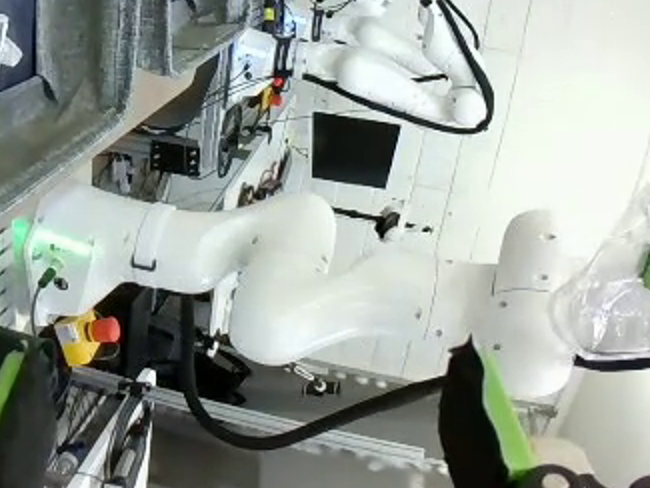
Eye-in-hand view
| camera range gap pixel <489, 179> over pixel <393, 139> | 0.7 m |
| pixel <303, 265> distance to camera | 0.9 m |
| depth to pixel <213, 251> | 0.9 m |
